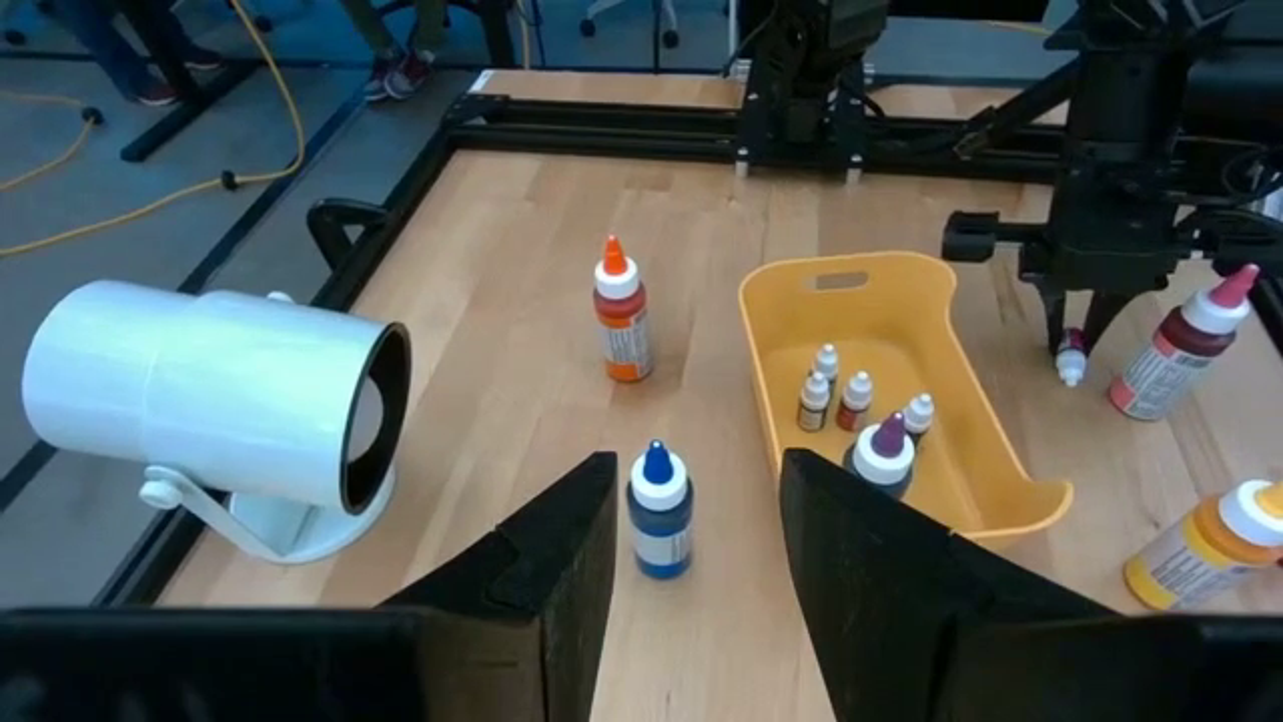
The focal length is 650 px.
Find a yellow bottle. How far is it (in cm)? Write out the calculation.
Pixel: (1223, 542)
Endpoints: (1192, 511), (1232, 583)
Span in the image = √((1232 - 1192)² + (583 - 511)²) = 82 px
Real span ≈ 3.9 cm
Distance from the camera = focal length × real span / span in the image = 650 × 3.9 / 82 = 30.9 cm
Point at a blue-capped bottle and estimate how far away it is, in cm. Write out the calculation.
Pixel: (662, 490)
Endpoints: (630, 509), (692, 509)
Span in the image = 692 - 630 = 62 px
Real span ≈ 3.1 cm
Distance from the camera = focal length × real span / span in the image = 650 × 3.1 / 62 = 32.5 cm
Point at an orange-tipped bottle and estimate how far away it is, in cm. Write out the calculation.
Pixel: (622, 291)
Endpoints: (597, 310), (644, 306)
Span in the image = √((644 - 597)² + (310 - 306)²) = 47 px
Real span ≈ 3.2 cm
Distance from the camera = focal length × real span / span in the image = 650 × 3.2 / 47 = 44.3 cm
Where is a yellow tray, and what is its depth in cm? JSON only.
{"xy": [863, 303], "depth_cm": 46.0}
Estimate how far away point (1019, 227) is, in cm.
44.2
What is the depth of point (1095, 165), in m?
0.368
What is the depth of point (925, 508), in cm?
39.8
